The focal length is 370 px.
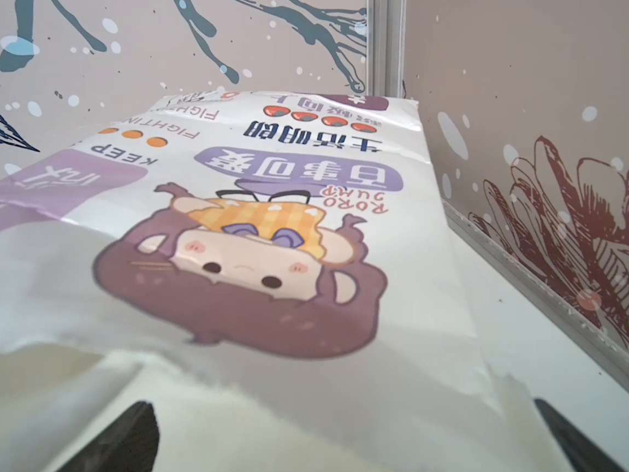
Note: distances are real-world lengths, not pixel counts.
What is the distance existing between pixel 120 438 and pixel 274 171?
0.395 feet

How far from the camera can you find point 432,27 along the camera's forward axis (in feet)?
1.28

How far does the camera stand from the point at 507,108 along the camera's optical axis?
0.32m

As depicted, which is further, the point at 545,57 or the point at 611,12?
the point at 545,57

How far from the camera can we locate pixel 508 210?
1.163 ft

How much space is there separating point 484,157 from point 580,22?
0.475 ft

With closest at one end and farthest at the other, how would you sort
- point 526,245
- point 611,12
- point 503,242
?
point 611,12
point 526,245
point 503,242

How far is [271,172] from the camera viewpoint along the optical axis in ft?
0.59

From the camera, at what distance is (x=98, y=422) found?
0.718 feet

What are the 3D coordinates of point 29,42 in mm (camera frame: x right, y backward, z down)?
(-291, -385, -187)

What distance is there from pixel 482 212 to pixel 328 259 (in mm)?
314

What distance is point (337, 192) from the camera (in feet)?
0.56

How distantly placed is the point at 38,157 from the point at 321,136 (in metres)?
0.39

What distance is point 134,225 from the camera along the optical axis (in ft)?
0.48

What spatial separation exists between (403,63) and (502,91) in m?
0.18

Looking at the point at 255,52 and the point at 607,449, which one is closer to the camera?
the point at 607,449

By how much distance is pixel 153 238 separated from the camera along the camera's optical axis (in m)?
0.14

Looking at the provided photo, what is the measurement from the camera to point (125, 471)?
89mm

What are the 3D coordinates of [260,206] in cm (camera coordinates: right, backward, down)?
(-2.3, -15.8, -1.2)

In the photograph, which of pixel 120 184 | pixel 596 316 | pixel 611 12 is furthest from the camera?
pixel 596 316

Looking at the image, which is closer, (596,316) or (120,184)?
(120,184)

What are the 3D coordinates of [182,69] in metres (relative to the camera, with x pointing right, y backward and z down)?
(-0.156, -0.439, -0.187)

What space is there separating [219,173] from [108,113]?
0.34m
